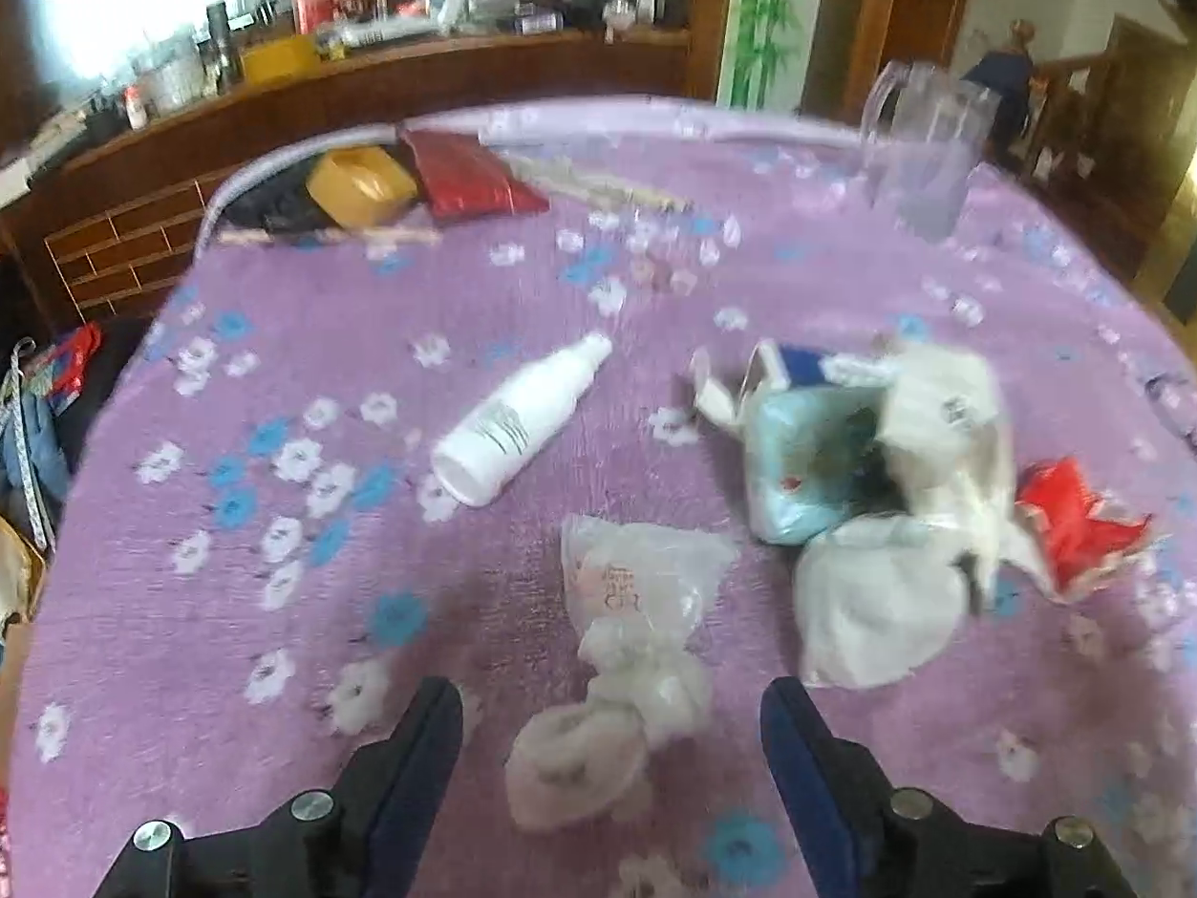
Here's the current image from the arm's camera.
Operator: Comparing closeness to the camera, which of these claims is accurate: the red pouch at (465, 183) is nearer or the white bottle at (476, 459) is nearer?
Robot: the white bottle is nearer
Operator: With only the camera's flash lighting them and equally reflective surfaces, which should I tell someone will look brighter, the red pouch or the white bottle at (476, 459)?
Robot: the white bottle
